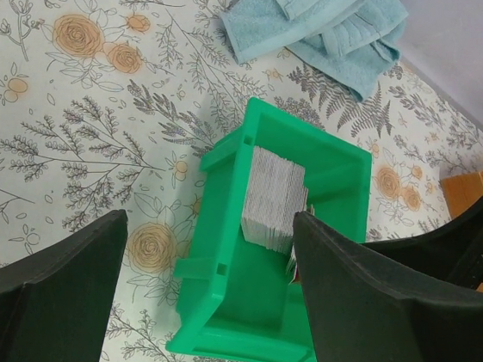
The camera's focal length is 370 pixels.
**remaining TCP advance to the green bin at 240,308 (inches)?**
Looks like 1.2in.

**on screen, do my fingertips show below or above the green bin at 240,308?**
In the picture, the fingertips are above the green bin at 240,308.

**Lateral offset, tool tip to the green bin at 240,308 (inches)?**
Maybe 0.9in right.

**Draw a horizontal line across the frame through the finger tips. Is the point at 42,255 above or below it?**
In the frame, the point at 42,255 is below the finger tips.

